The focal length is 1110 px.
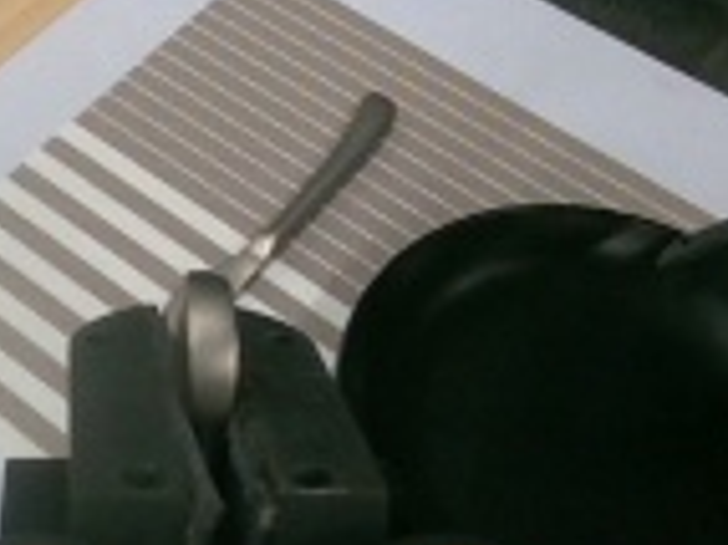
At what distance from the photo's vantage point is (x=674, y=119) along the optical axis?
589 millimetres

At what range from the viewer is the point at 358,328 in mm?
450

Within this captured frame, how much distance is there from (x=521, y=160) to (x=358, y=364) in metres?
0.158

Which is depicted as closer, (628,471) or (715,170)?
(628,471)

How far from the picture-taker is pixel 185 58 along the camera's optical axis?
54.4 centimetres

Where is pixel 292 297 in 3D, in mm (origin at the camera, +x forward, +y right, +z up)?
(481, -31, -11)

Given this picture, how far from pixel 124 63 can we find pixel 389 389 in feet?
0.692

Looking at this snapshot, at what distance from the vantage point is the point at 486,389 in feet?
1.540

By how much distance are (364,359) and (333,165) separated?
0.363 ft

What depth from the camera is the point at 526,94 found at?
57.8 centimetres

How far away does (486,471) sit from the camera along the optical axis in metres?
0.449

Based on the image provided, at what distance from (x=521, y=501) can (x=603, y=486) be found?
0.033m

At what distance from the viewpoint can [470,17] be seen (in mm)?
601

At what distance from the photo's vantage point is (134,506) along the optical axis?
0.076m

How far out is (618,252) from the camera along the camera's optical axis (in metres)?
0.509

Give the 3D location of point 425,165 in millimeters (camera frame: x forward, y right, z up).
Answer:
(540, 25, 49)

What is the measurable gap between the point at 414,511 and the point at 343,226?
0.458 ft

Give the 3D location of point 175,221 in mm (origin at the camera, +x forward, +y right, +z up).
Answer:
(490, -84, 23)

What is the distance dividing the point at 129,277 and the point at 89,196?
4.7cm
